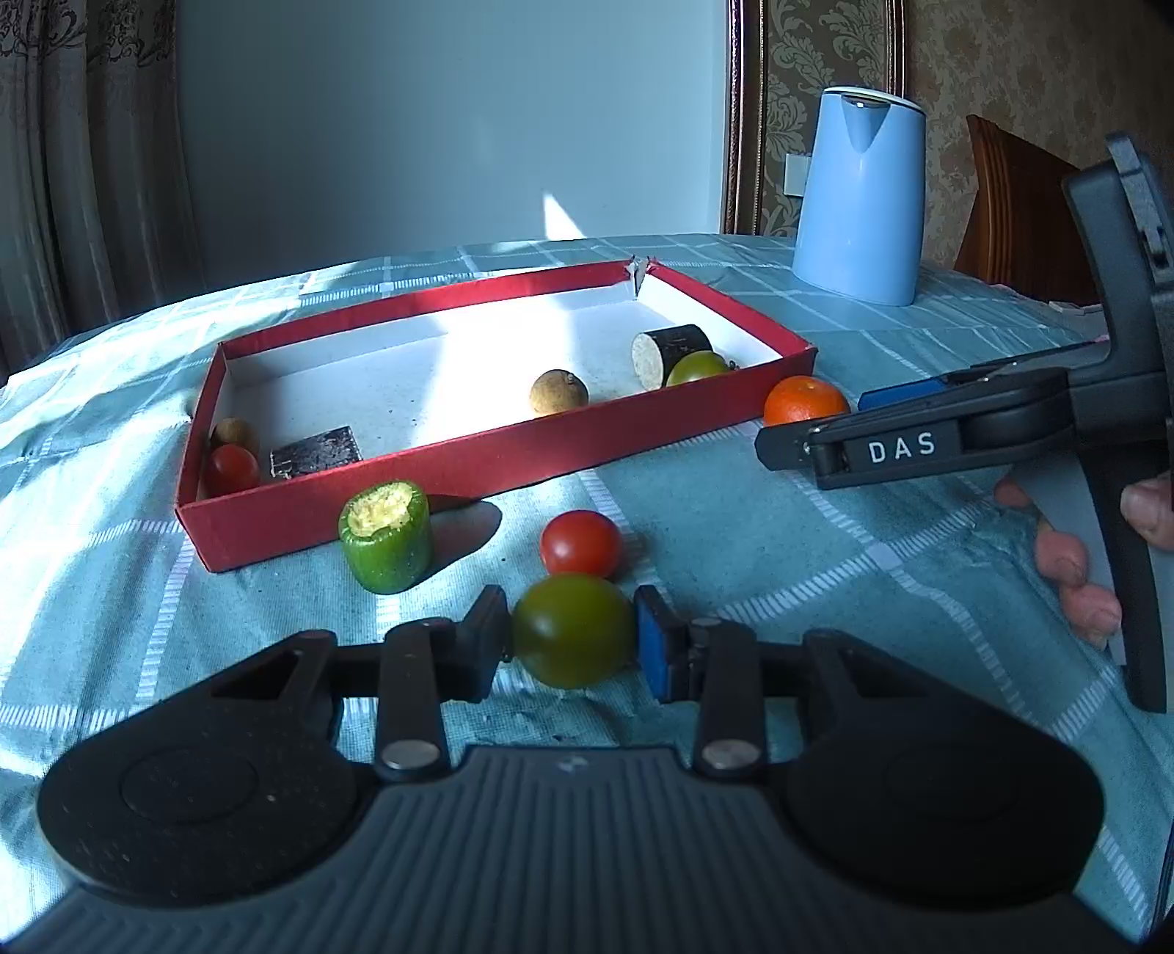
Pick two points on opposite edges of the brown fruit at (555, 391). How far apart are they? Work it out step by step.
Physical span ≈ 2.7 cm
Endpoints: (529, 397), (584, 385)
Span in the image = √((584 - 529)² + (397 - 385)²) = 56 px
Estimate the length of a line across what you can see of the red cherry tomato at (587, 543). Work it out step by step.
Physical span ≈ 2.8 cm
Endpoints: (540, 540), (623, 546)
Span in the image = √((623 - 540)² + (546 - 540)²) = 83 px
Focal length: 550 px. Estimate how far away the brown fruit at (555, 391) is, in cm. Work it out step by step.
Depth = focal length × physical span / span in the image = 550 × 2.7 / 56 = 26.5 cm
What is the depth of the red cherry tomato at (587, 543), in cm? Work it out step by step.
Depth = focal length × physical span / span in the image = 550 × 2.8 / 83 = 18.6 cm
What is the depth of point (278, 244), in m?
1.071
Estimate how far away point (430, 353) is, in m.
0.341
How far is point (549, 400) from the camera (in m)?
0.256
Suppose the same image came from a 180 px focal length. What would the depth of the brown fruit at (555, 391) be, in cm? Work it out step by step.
Depth = focal length × physical span / span in the image = 180 × 2.7 / 56 = 8.7 cm
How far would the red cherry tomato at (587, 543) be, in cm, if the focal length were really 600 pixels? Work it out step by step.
Depth = focal length × physical span / span in the image = 600 × 2.8 / 83 = 20.2 cm
